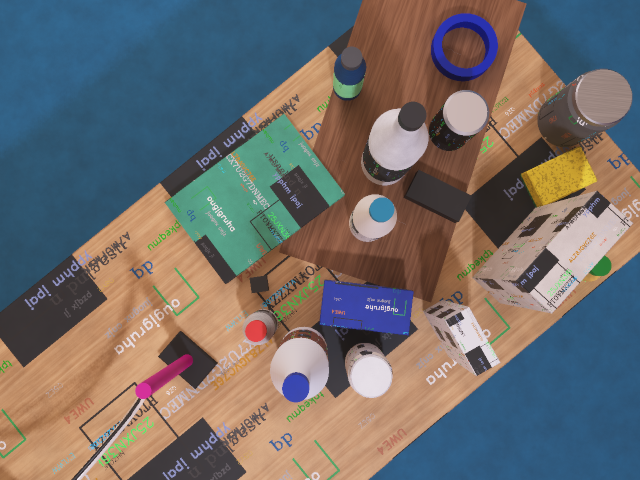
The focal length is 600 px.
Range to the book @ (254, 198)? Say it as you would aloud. Nine hundred fifty millimetres
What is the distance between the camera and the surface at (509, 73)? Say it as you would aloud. Nine hundred seventy-seven millimetres
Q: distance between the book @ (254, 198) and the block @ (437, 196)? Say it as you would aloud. Two hundred eighty-nine millimetres
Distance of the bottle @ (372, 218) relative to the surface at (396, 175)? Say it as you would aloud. One hundred forty-four millimetres
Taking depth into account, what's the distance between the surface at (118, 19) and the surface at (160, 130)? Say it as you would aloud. Three hundred thirty-three millimetres
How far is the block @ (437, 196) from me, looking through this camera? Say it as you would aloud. Nine hundred thirty-seven millimetres
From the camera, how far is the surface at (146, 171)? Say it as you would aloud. One thousand six hundred thirty-five millimetres
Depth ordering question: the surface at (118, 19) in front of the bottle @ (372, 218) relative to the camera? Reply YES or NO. NO
